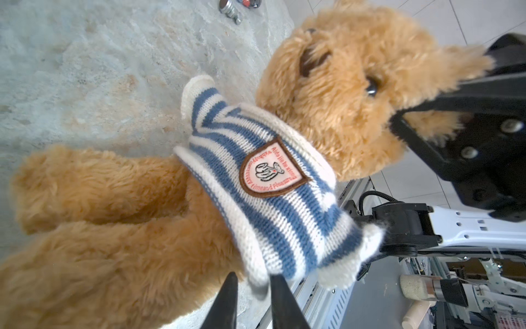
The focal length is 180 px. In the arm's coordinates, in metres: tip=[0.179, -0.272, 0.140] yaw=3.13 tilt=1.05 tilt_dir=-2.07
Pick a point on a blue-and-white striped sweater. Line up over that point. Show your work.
Blue-and-white striped sweater: pixel (270, 199)
Where the gripper would land: (252, 281)
Offset right in the picture ≈ -0.006 m, ignoring height (the point only appears right of the landing spot because of the viewpoint)
Offset up in the picture ≈ 0.034 m
Picture right, in the arm's axes = (cos(yaw), sin(yaw)) = (cos(3.13), sin(3.13)) = (-1.000, 0.012)
Picture up, in the arm's axes = (-sin(yaw), cos(yaw)) = (-0.012, -1.000)
Move = offset right × picture right + offset up × picture up = -0.006 × (-1.000, 0.012) + 0.034 × (-0.012, -1.000) = (0.006, -0.034) m
Target = tip + move = (0.179, -0.272) + (0.006, -0.034) = (0.185, -0.306) m
Distance to move = √(0.006² + (-0.034)²) = 0.035 m
Lined up to begin with (within 0.02 m)? 0.035 ≥ 0.02, so no
